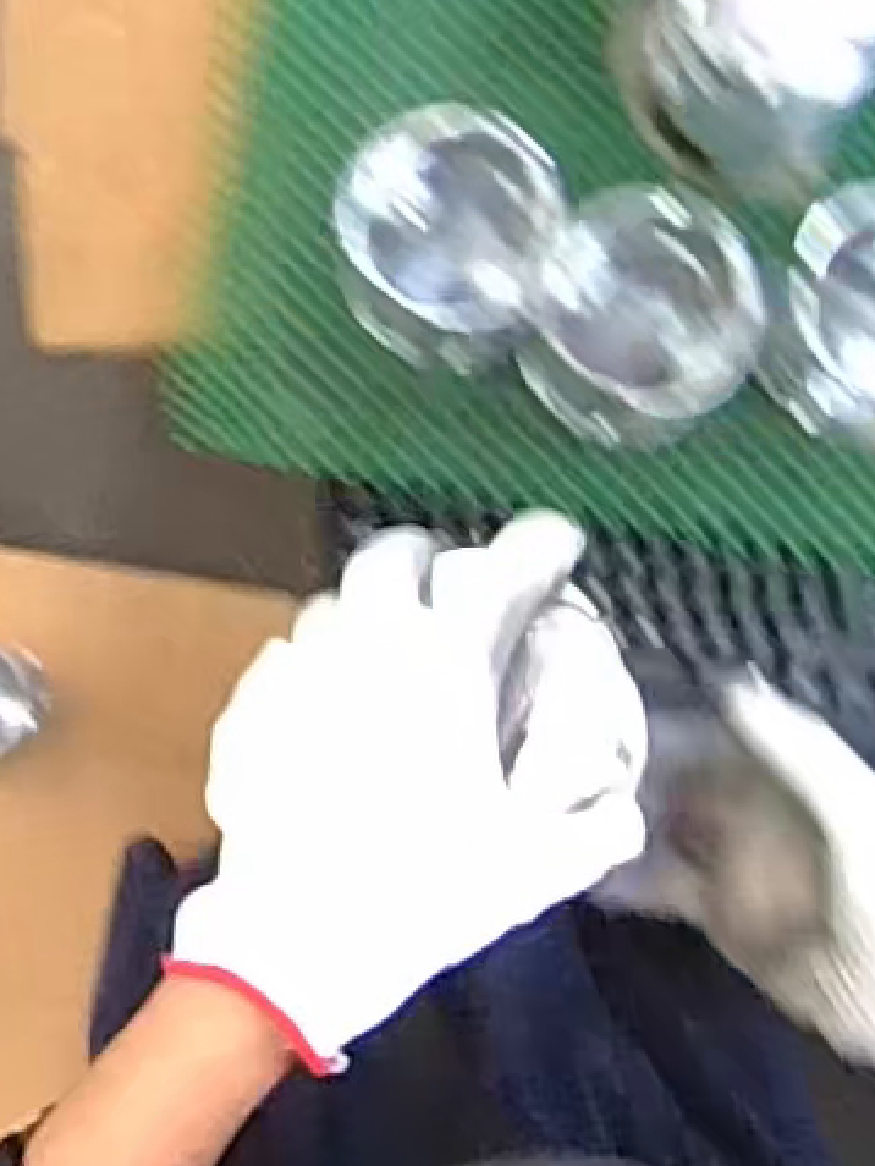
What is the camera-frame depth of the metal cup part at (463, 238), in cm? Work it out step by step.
Opposite edges: (455, 102), (456, 374)
Actual size across the line of sight: about 12.4 cm
Size in pixels = sqrt((456 - 455)^2 + (374 - 102)^2) = 272 px
Focal length: about 1380 px
Distance from the camera = focal length * actual size / size in pixels = 1380 * 12.4 / 272 = 62.9 cm
